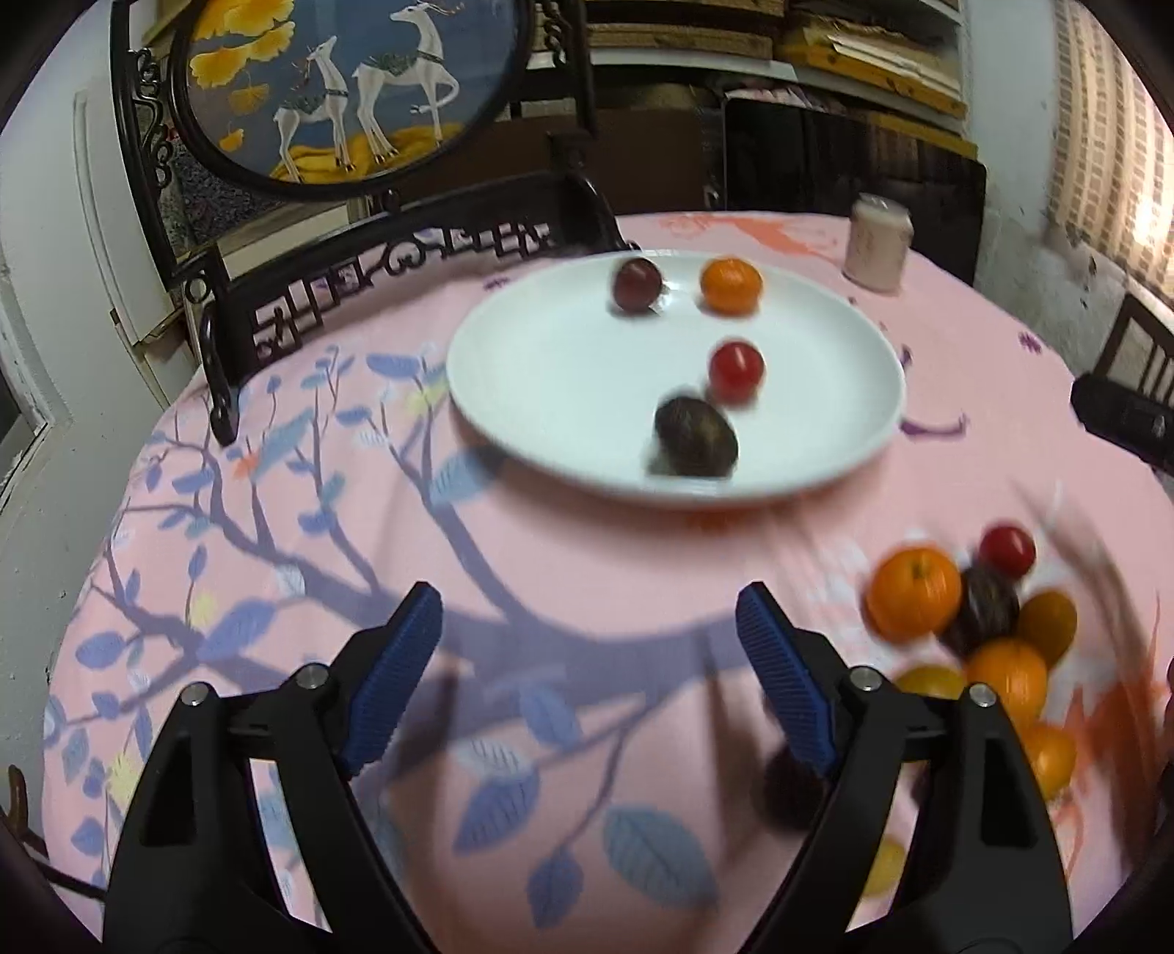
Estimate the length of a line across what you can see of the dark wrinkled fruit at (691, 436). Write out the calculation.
True span ~ 3.2 cm
Edges: (657, 436), (735, 436)
Span in the image = 735 - 657 = 78 px
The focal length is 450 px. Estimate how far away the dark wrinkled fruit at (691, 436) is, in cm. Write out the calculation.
Depth = focal length * true span / span in the image = 450 * 3.2 / 78 = 18.5 cm
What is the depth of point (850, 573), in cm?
15.9
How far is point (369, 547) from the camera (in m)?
0.184
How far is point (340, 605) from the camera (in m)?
0.164
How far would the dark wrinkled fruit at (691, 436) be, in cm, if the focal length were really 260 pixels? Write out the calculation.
Depth = focal length * true span / span in the image = 260 * 3.2 / 78 = 10.7 cm
